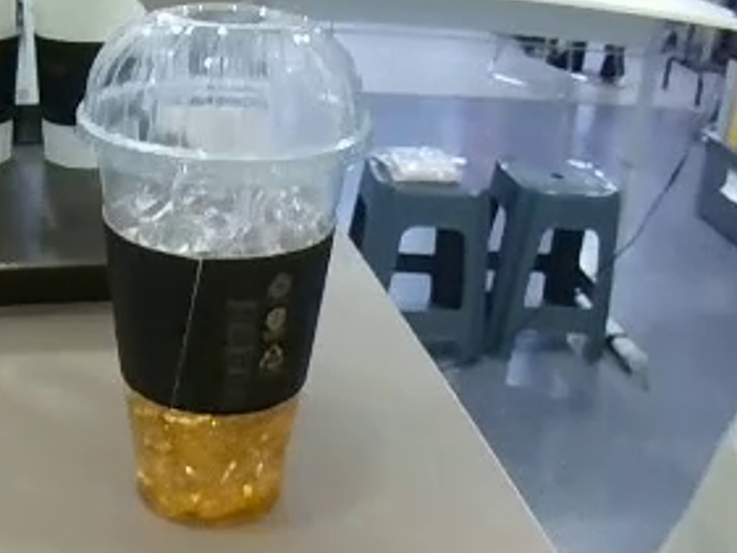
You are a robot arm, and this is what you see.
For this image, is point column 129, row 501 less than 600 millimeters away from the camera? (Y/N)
Y
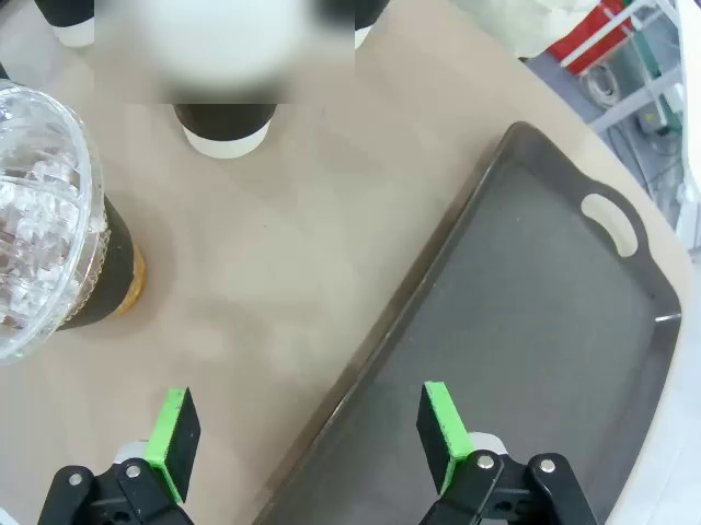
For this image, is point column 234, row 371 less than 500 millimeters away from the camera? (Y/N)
Y
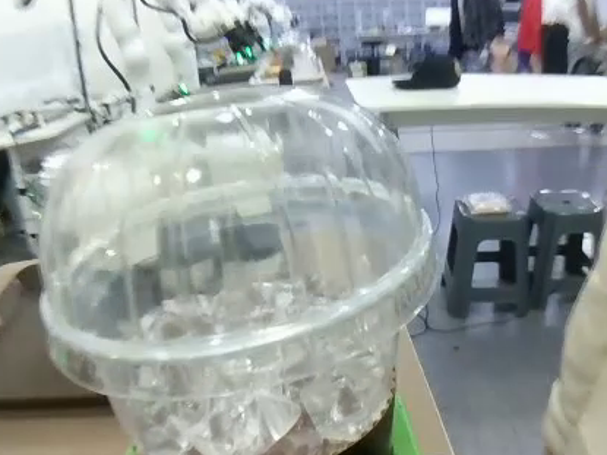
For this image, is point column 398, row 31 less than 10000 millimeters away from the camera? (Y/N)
Y
